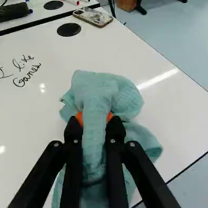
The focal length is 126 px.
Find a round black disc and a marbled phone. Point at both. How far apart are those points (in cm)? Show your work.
Round black disc: at (68, 30), depth ≈ 45.8 cm
Marbled phone: at (92, 17), depth ≈ 48.7 cm
Gap in the image plane ≈ 11.0 cm
Depth gap = 48.7 - 45.8 = 2.9 cm
Distance = √(gap in the image plane² + depth gap²) = √(11.0² + 2.9²) = 11.4 cm
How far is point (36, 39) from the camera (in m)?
0.437
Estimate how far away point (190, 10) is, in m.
2.054
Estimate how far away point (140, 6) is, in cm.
202.4
